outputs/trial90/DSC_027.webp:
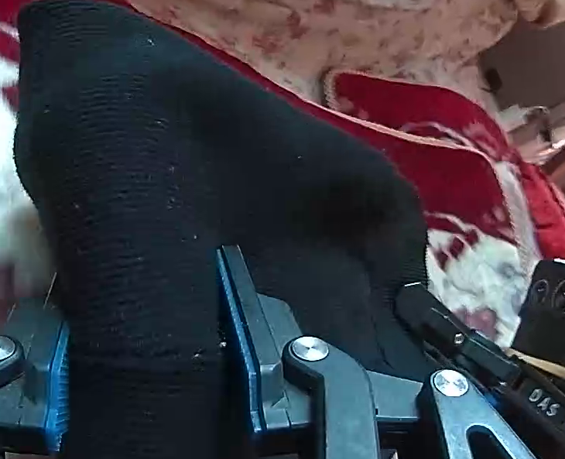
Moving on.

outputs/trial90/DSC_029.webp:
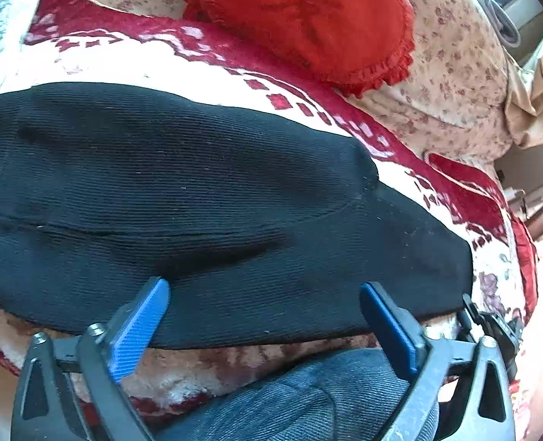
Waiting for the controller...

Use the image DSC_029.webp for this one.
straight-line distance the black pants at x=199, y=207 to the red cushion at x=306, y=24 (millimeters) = 328
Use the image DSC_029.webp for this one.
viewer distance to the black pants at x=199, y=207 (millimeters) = 114
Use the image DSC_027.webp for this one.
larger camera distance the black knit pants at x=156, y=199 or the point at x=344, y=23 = point at x=344, y=23
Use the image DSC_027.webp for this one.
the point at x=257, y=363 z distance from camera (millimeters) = 86
